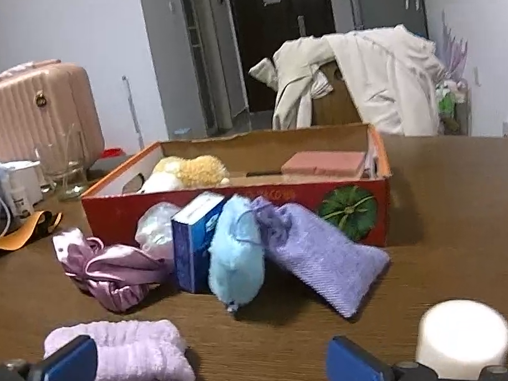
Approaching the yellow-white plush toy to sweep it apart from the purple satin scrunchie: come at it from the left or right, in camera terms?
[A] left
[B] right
[A] left
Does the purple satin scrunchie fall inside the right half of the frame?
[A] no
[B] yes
[A] no
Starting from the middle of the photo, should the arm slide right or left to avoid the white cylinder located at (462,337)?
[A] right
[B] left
[B] left
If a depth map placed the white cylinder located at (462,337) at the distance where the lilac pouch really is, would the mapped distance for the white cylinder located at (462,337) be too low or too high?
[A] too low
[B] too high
[B] too high
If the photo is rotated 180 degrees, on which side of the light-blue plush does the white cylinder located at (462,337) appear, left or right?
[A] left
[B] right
[A] left
